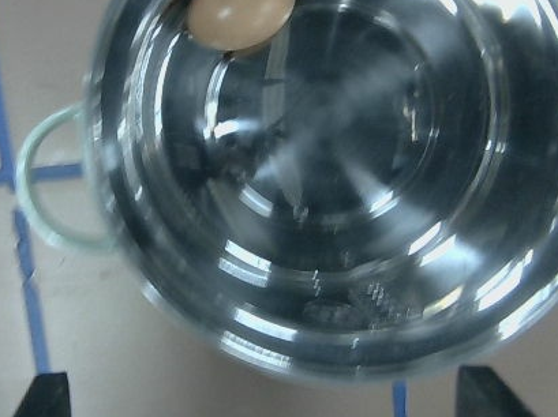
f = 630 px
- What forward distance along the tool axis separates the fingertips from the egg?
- 0.175m.
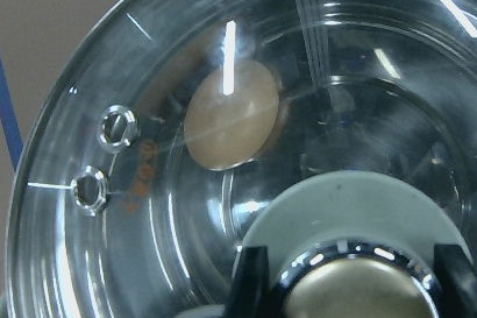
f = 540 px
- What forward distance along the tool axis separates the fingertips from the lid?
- 0.110m.
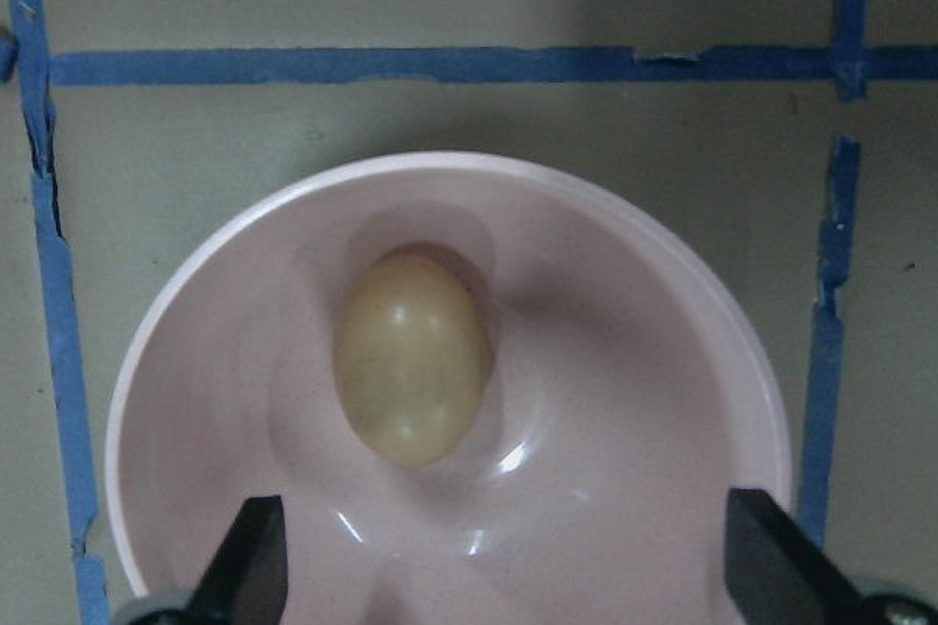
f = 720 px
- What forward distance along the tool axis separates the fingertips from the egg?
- 0.030m.
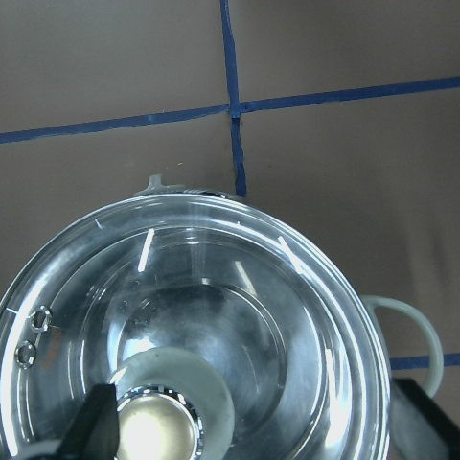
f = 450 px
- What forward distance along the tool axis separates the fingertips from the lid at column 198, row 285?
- 0.191m.
